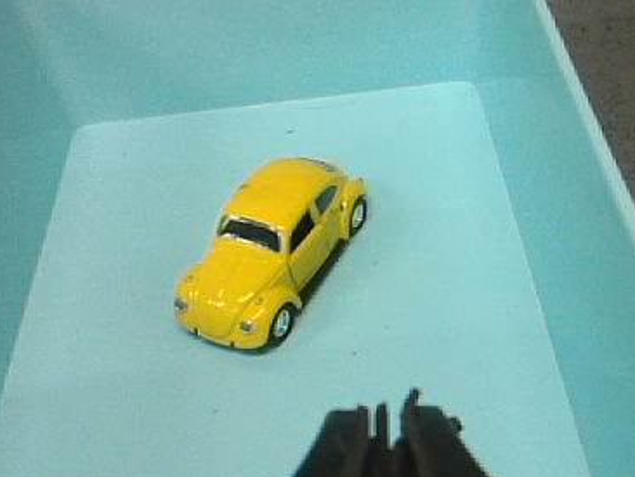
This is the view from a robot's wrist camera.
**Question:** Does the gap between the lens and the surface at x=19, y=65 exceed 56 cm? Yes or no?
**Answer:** No.

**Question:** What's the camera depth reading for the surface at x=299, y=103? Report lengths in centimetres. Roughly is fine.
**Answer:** 47 cm.

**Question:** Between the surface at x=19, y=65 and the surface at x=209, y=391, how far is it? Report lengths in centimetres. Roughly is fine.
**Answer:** 19 cm.

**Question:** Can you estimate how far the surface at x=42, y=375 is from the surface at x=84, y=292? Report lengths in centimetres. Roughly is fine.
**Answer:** 5 cm.

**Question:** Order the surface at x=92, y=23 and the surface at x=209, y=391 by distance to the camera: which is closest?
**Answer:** The surface at x=209, y=391.

